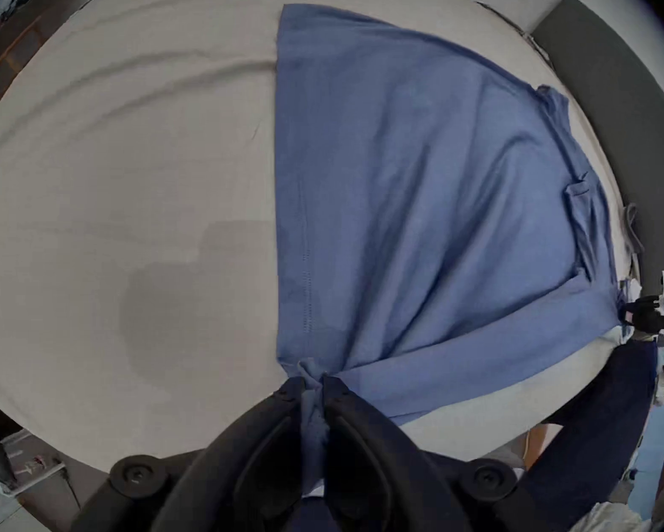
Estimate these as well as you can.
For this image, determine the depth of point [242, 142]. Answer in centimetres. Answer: 14.8
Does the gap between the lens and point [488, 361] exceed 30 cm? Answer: nope
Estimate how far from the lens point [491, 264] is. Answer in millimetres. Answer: 154
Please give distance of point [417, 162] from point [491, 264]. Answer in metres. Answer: 0.091
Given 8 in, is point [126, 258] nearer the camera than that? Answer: yep
